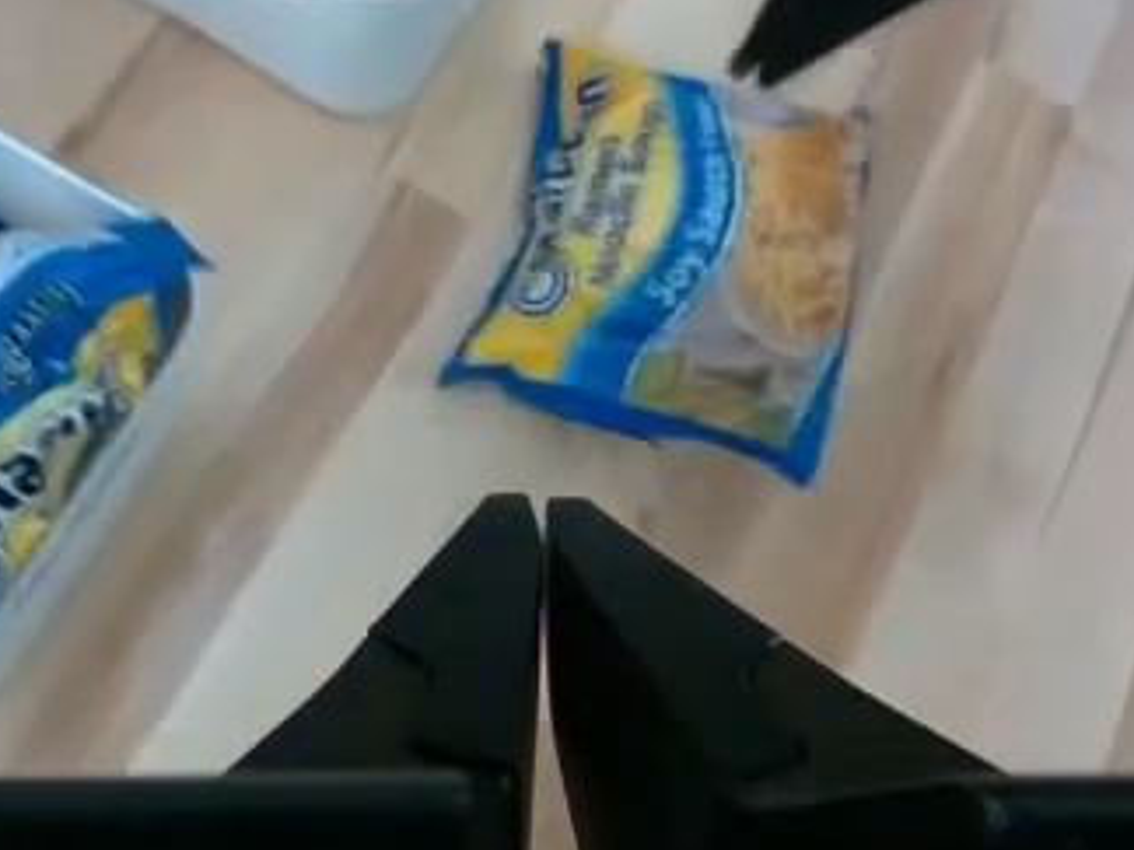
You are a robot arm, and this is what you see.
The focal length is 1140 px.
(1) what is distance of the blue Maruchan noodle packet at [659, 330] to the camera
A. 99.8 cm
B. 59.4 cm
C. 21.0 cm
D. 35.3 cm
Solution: D. 35.3 cm
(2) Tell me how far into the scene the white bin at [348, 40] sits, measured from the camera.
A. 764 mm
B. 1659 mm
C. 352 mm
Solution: C. 352 mm
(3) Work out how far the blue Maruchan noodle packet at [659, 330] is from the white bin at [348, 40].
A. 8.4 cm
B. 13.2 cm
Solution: B. 13.2 cm
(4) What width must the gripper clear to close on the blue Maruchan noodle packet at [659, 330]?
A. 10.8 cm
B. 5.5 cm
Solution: A. 10.8 cm
